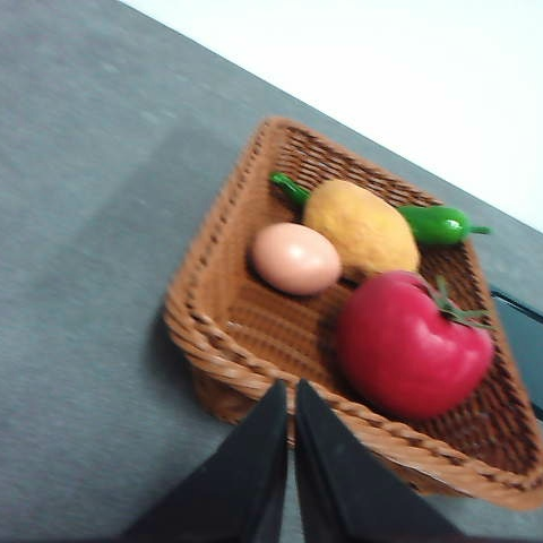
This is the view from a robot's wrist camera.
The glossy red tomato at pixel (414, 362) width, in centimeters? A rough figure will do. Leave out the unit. 8
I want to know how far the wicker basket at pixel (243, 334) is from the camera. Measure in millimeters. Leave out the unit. 287
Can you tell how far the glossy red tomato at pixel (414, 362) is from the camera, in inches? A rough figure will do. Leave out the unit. 10
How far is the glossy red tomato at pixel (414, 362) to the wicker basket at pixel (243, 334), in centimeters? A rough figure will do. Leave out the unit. 9
